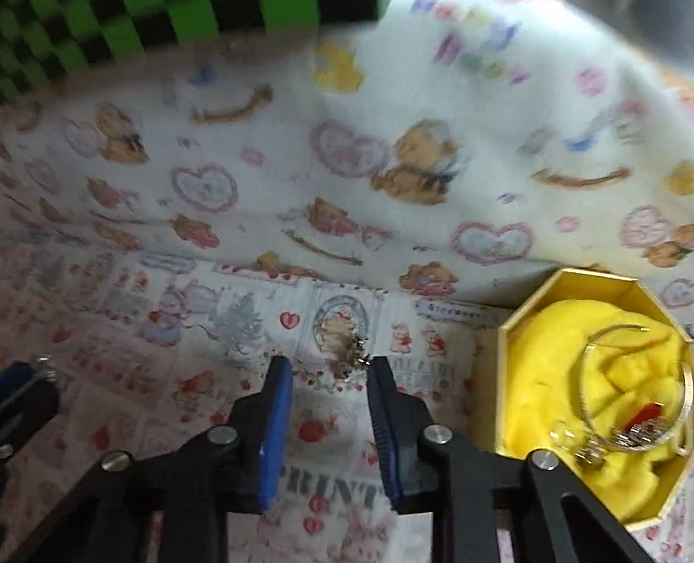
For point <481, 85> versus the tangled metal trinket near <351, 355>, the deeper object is the tangled metal trinket near <351, 355>.
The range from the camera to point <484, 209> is 5.1 inches.
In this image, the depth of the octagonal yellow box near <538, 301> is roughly 5.7 inches.
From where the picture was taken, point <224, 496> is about 2.4 inches away.
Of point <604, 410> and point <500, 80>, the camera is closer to point <500, 80>.
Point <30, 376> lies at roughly 4.4 inches from the camera.
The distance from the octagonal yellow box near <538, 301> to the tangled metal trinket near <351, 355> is 3.6 inches.
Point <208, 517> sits 2.0 inches from the camera.
